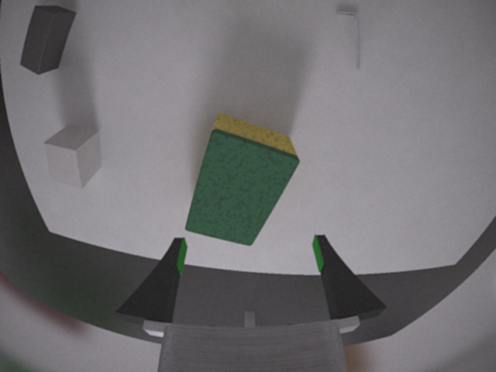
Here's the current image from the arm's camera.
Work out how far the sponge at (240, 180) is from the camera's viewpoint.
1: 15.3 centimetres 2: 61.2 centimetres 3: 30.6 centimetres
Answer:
1
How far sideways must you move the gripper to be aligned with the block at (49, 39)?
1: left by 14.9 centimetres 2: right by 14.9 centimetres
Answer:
1
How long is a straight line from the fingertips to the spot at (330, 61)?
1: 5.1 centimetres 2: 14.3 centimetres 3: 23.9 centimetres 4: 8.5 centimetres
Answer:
2
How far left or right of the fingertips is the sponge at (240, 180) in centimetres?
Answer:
Left by 0.6 centimetres
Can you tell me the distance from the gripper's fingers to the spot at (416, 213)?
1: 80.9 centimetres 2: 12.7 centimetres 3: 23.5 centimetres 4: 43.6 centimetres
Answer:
3
